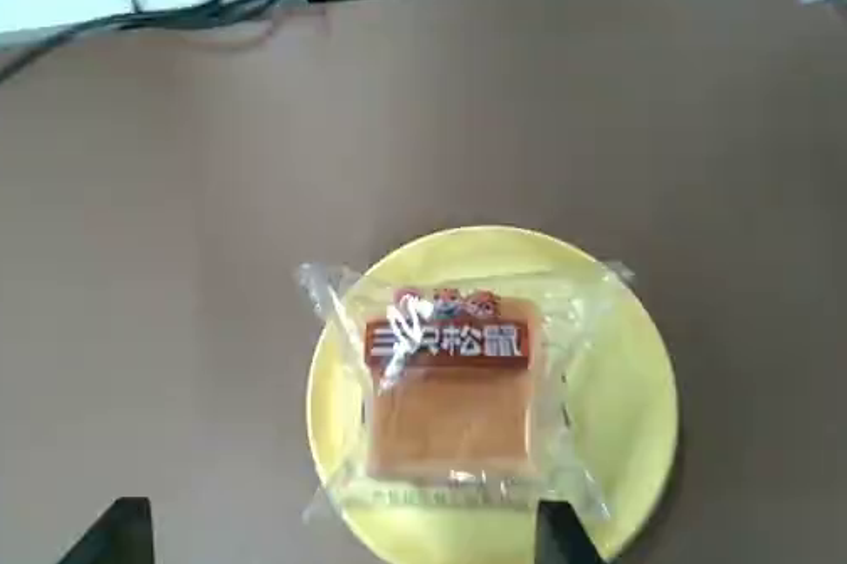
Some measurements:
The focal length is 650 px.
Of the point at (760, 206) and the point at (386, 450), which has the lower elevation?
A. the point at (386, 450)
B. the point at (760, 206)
B.
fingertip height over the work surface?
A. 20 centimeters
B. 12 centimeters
A.
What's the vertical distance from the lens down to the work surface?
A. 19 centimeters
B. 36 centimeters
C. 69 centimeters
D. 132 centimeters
B.
